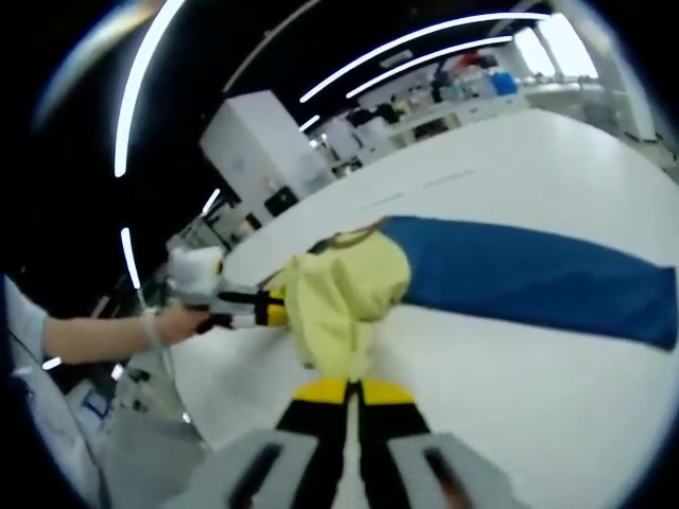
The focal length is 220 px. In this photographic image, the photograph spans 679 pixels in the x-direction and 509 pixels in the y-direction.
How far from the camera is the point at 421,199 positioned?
39.4 centimetres

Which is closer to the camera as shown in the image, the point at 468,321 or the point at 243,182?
the point at 468,321

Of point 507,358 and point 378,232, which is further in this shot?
point 378,232

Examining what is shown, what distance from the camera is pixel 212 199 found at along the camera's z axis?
5.00m

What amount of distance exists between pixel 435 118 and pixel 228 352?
253.7 cm

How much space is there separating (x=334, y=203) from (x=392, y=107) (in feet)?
17.72

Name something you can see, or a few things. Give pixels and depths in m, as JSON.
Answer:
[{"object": "blue sleeve", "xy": [530, 281], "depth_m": 0.147}, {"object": "bunched garment", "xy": [345, 291], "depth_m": 0.215}]

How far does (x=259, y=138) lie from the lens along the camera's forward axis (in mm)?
2320

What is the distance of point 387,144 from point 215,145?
248.2cm

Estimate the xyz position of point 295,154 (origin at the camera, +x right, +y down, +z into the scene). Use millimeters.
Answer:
(-764, -1701, 2767)

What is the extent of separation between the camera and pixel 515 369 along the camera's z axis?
0.370 feet

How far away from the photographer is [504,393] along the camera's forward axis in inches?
4.17

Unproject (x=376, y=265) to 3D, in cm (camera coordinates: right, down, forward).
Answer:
(3.6, -1.1, 29.7)

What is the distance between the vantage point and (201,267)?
25.0 centimetres

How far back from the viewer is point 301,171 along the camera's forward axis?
2796mm

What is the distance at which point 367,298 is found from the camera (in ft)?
0.72

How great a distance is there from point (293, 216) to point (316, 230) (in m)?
0.51

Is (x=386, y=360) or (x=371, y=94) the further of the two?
(x=371, y=94)
